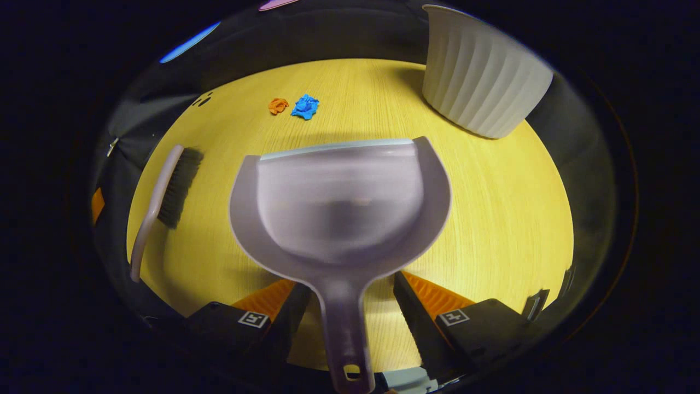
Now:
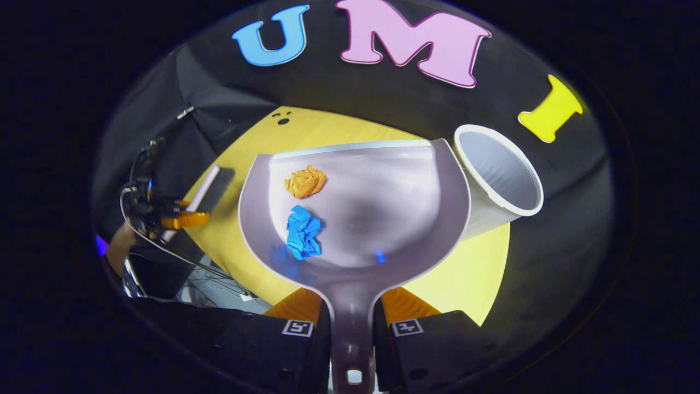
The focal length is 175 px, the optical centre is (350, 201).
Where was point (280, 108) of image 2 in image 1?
[201, 96]
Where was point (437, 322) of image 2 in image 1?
on the gripper
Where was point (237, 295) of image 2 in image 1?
hidden
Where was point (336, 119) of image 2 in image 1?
[264, 77]
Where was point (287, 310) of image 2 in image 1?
on the gripper
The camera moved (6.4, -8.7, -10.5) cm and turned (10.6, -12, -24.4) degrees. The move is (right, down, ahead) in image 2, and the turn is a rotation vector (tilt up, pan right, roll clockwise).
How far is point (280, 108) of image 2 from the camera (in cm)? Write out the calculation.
Match in image 1: (201, 96)
Lens distortion: too large to triangulate
Estimated depth: about 70.8 cm
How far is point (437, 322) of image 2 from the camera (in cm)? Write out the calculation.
Match in image 1: it moves with the camera, so can't triangulate
Estimated depth: about 5.8 cm
